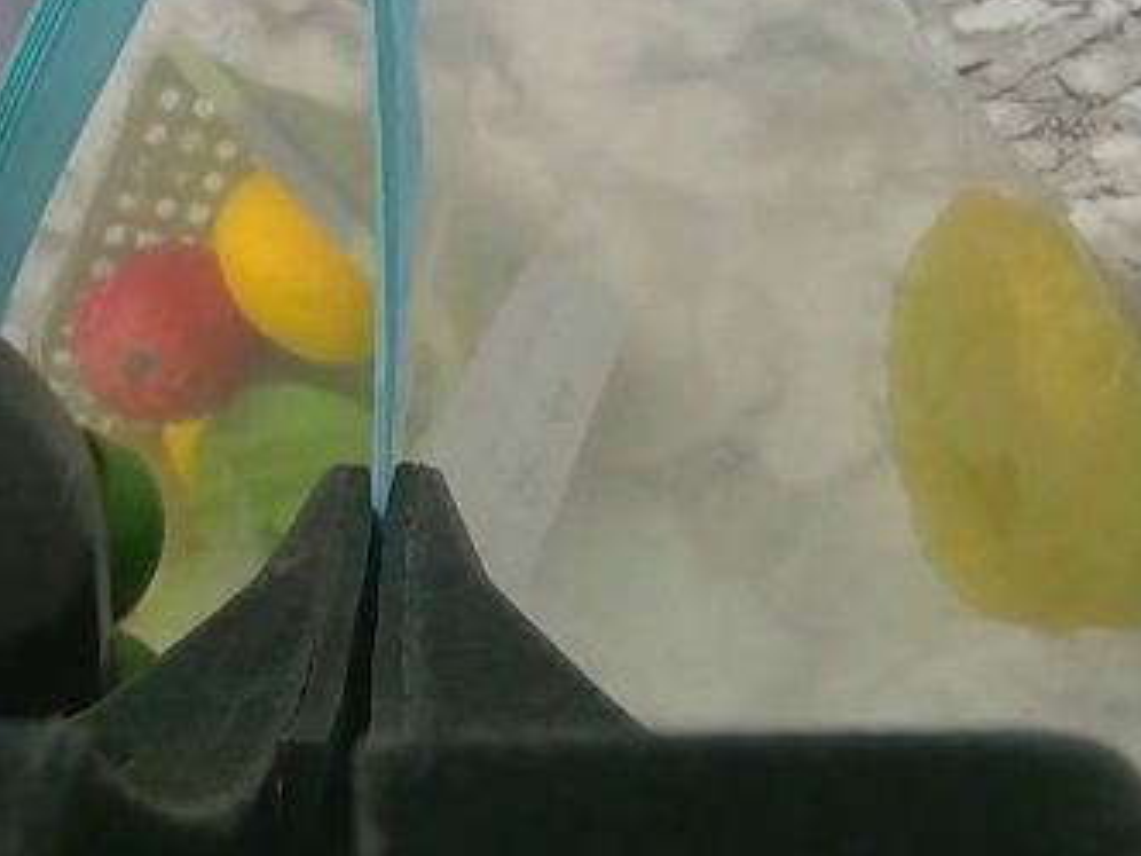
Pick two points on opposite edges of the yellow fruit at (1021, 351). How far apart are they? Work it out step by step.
True size ≈ 9.7 cm
Edges: (995, 193), (1069, 634)
Size in the image = √((1069 − 995)² + (634 − 193)²) = 447 px
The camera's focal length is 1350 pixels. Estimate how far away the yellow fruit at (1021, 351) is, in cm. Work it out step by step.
Depth = focal length × true size / size in the image = 1350 × 9.7 / 447 = 29.3 cm
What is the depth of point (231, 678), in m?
0.089
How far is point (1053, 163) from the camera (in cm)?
32.9
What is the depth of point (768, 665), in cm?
37.7
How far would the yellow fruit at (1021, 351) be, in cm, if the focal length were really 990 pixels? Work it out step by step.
Depth = focal length × true size / size in the image = 990 × 9.7 / 447 = 21.5 cm
